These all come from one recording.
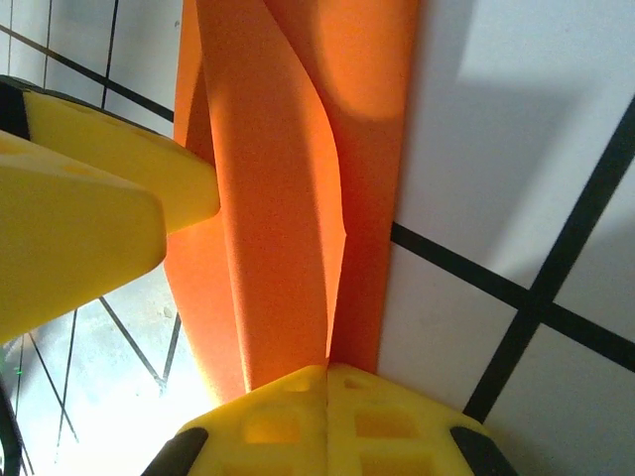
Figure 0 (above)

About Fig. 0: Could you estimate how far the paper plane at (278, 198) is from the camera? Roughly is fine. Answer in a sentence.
The paper plane at (278, 198) appears at a camera distance of 4 inches.

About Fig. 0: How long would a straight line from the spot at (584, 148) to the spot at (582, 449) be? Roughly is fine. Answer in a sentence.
Going straight from the spot at (584, 148) to the spot at (582, 449) covers 2 inches.

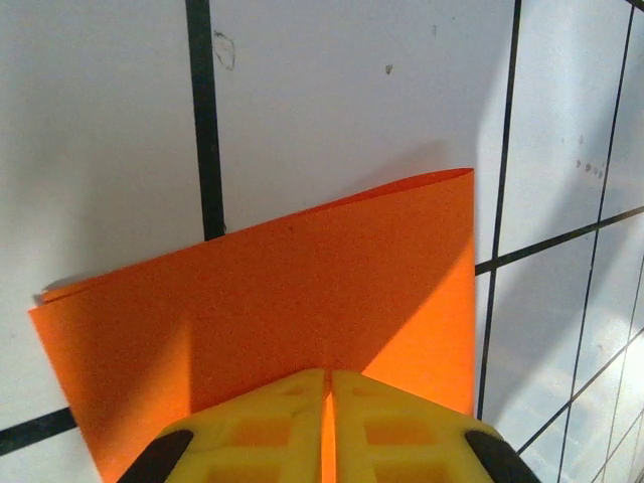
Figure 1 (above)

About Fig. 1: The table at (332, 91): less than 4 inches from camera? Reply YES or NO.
YES.

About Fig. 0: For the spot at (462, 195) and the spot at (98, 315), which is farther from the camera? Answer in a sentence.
Of the two, the spot at (462, 195) and the spot at (98, 315), the farther is the spot at (98, 315).

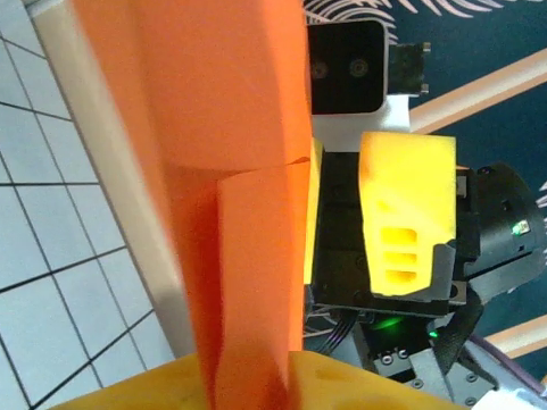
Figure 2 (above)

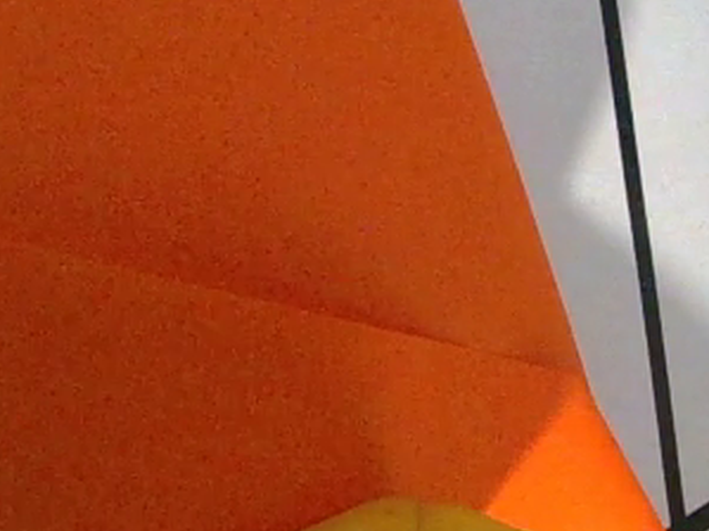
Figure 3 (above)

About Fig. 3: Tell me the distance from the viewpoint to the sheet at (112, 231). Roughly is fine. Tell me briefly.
The sheet at (112, 231) is at a depth of 3 inches.

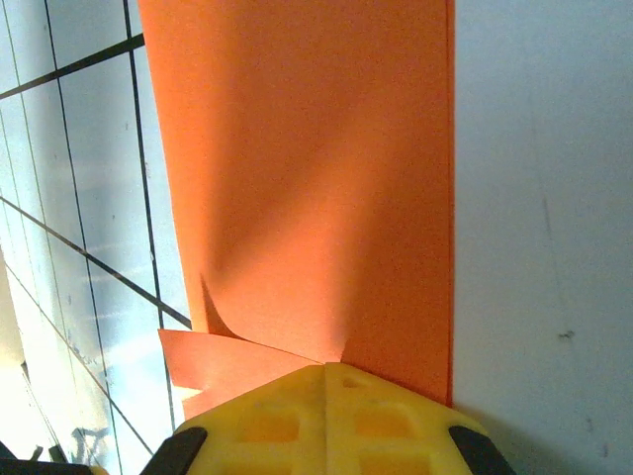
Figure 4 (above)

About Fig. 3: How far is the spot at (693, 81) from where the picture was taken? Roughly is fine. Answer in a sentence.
The spot at (693, 81) has a depth from the camera of 5 inches.

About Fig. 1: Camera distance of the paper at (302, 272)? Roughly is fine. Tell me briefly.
The paper at (302, 272) sits 3 inches from the camera.

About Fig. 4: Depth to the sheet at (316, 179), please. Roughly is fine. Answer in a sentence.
The distance from the camera to the sheet at (316, 179) comes out to 3 inches.

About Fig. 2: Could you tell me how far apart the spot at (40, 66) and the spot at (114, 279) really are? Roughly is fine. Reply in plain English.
Straight-line distance, the spot at (40, 66) to the spot at (114, 279): 13 inches.

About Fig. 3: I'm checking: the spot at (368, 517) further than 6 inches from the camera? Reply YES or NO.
NO.

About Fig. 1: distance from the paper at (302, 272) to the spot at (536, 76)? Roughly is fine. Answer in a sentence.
The direct distance between the paper at (302, 272) and the spot at (536, 76) works out to 4 inches.

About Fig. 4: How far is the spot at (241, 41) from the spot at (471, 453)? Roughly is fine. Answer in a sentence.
Going straight from the spot at (241, 41) to the spot at (471, 453) covers 4 inches.

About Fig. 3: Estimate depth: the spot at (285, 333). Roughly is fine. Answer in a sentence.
From the lens, the spot at (285, 333) is about 3 inches away.

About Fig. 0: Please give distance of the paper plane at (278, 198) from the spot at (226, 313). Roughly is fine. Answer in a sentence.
A string stretched from the paper plane at (278, 198) to the spot at (226, 313) would measure 2 inches.

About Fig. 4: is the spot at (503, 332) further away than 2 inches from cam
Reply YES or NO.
YES.

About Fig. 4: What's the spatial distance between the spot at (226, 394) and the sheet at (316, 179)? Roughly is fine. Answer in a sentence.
distance from the spot at (226, 394) to the sheet at (316, 179) is roughly 3 inches

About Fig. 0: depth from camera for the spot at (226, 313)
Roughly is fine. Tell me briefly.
The spot at (226, 313) sits 5 inches from the camera.

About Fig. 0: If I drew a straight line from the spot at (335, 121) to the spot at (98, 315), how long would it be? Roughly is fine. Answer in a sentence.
A straight line from the spot at (335, 121) to the spot at (98, 315) would be 7 inches long.

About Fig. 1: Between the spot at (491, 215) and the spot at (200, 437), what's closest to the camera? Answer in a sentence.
Looking at the spot at (491, 215) and the spot at (200, 437), the camera sits closer to the spot at (200, 437).

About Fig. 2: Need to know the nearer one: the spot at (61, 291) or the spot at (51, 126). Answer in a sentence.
Weighing the spot at (61, 291) against the spot at (51, 126) for camera distance, the nearer is the spot at (61, 291).

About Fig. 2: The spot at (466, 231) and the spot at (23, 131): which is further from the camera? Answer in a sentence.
Comparing how far the spot at (466, 231) and the spot at (23, 131) are from the camera, the farther is the spot at (23, 131).

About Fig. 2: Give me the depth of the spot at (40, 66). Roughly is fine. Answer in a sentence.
As far as I can tell, the spot at (40, 66) is 24 inches from the camera.

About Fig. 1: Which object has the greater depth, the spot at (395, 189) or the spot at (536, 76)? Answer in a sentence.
Of the spot at (395, 189) and the spot at (536, 76), the one with the larger depth is the spot at (536, 76).

